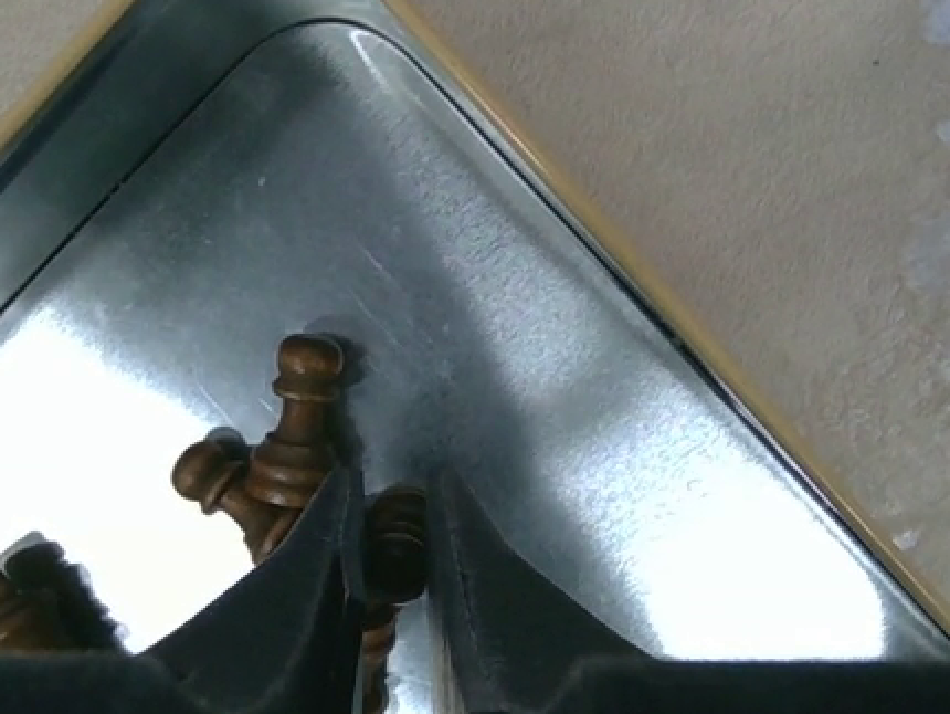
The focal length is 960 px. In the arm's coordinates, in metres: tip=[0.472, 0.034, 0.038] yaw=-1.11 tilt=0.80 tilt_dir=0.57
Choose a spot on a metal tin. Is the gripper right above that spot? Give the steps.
Metal tin: pixel (261, 175)
Where the gripper would land: (413, 462)
Error right in the picture ~ -0.025 m
Error up in the picture ~ 0.050 m
Picture right, in the arm's axes = (cos(yaw), sin(yaw)) = (cos(-1.11), sin(-1.11)) = (0.445, -0.896)
Picture up, in the arm's axes = (-sin(yaw), cos(yaw)) = (0.896, 0.445)
Move = error right * picture right + error up * picture up = -0.025 * (0.445, -0.896) + 0.050 * (0.896, 0.445) = (0.034, 0.045) m
New position = tip + move = (0.472, 0.034) + (0.034, 0.045) = (0.506, 0.079) m
Distance to move = sqrt(0.034**2 + 0.045**2) = 0.056 m
Lined up (within 0.02 m)? 0.056 >= 0.02, so no
